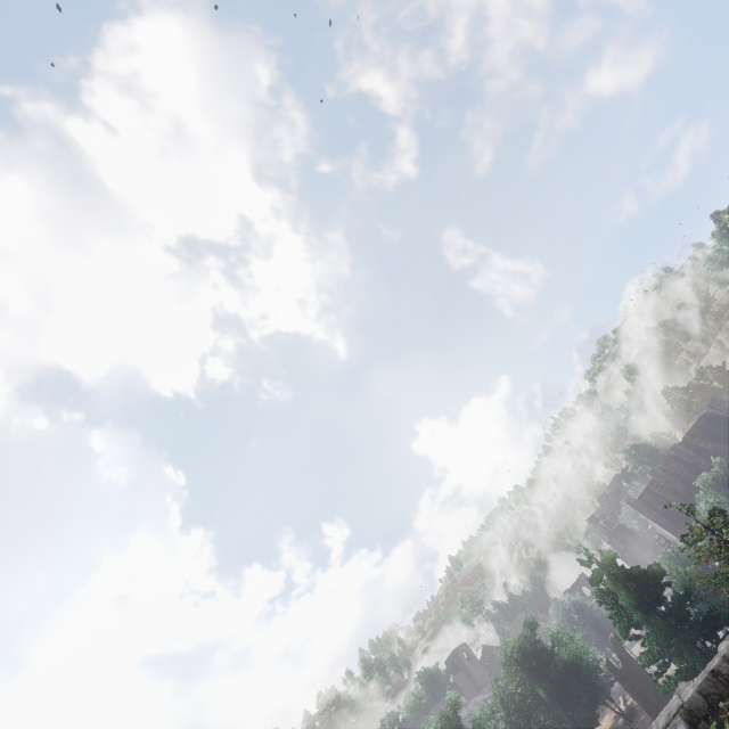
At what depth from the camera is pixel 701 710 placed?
8.57 m

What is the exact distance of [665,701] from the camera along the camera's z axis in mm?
33875

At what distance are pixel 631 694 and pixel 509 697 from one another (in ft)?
41.9

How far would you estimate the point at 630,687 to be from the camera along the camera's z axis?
3556cm

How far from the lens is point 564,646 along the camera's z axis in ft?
111

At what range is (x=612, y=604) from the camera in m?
22.7

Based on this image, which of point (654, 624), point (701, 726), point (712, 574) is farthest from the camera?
point (654, 624)

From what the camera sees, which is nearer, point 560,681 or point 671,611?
point 671,611

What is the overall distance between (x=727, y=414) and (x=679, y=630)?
47072mm

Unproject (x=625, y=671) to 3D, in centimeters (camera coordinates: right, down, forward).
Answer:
(2602, 3056, 3628)

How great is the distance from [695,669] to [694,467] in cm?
3816

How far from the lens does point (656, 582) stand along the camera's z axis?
21188 mm

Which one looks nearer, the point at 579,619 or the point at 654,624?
the point at 654,624

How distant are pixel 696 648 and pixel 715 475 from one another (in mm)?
29657

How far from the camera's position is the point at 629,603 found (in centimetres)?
2203

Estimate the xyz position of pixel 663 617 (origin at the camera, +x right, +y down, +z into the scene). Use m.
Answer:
(17.02, 14.43, 20.75)

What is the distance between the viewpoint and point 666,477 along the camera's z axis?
1917 inches

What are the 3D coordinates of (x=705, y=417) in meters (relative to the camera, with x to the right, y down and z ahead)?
(52.94, 8.22, 56.56)

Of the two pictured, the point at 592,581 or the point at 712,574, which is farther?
the point at 592,581

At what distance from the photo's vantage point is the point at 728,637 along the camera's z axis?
9148 millimetres

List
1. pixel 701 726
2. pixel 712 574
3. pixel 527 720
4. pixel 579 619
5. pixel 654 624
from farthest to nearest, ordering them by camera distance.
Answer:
1. pixel 579 619
2. pixel 527 720
3. pixel 654 624
4. pixel 712 574
5. pixel 701 726

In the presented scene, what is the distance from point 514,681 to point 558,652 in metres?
4.98

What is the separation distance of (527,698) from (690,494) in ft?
109
